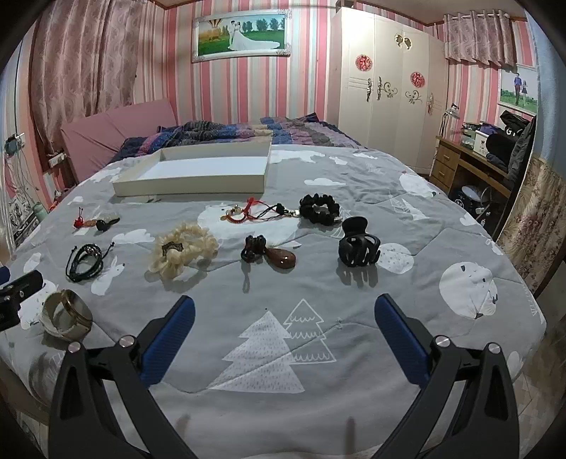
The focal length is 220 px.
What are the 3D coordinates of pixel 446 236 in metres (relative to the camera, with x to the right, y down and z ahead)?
(0.269, 0.008, 0.285)

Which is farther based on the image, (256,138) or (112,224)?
(256,138)

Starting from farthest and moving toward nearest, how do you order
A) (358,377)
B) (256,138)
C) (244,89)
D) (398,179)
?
1. (244,89)
2. (256,138)
3. (398,179)
4. (358,377)

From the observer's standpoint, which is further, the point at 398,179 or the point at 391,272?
the point at 398,179

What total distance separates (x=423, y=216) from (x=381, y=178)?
6.11 inches

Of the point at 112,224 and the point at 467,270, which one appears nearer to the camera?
the point at 467,270

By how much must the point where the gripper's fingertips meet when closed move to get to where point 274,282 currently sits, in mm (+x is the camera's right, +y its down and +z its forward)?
(-10, 15, 86)

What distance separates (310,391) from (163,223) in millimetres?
290

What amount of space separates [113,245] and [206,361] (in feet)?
0.742

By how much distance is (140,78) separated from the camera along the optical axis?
170.6 cm

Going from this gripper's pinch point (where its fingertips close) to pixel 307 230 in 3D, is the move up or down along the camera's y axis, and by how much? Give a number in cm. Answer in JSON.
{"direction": "up", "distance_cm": 3.8}

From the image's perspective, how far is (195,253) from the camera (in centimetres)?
20.9

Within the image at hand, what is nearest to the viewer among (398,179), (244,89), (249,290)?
(249,290)

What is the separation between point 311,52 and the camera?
2.206 metres

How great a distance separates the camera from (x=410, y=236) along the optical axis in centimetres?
28.5

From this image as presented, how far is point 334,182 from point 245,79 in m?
2.874

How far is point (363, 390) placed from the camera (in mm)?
125

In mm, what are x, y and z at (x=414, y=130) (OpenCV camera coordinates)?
(1728, -1349, 2282)

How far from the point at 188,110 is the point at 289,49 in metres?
1.673

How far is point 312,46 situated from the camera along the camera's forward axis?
7.062ft

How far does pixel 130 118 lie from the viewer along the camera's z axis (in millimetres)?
1637

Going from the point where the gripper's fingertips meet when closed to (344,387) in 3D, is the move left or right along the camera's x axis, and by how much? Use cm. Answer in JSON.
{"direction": "right", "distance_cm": 4.4}

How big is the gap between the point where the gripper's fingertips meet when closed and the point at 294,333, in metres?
0.064

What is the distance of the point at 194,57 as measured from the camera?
6.911 feet

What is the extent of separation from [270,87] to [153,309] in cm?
311.0

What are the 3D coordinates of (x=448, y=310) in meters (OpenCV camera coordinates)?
(0.180, 0.086, 0.177)

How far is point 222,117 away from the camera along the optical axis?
2720 millimetres
